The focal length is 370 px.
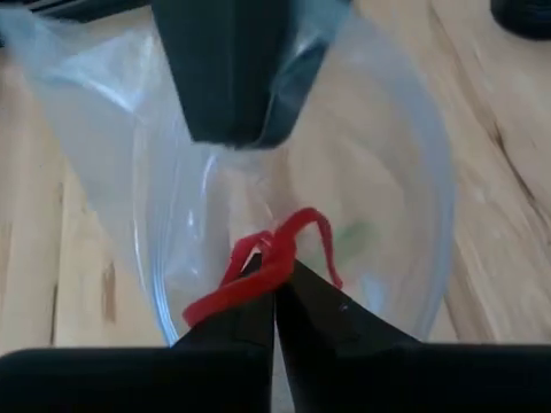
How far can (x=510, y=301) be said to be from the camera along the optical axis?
22.2cm

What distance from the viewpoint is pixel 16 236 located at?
27.1 centimetres

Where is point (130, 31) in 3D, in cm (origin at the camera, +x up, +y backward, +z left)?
(16.6, -33.8, 13.7)

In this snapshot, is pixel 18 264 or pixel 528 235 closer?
pixel 528 235

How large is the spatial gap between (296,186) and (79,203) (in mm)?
168

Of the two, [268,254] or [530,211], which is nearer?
[268,254]

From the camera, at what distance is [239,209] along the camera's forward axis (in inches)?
10.22

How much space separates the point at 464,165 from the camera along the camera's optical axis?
25.6 cm

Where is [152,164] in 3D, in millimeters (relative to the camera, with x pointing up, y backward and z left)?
(32, -275, 94)

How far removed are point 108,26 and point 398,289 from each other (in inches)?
13.68

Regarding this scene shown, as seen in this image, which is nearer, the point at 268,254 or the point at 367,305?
the point at 268,254

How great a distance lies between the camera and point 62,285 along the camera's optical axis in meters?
0.25

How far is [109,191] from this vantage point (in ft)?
0.91

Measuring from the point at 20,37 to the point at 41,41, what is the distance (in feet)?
0.09

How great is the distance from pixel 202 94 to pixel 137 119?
10.58 inches

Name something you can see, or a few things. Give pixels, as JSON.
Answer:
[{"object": "red rubber band", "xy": [278, 255]}]

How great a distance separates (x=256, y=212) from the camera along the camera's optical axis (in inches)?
10.13

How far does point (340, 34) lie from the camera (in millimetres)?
310
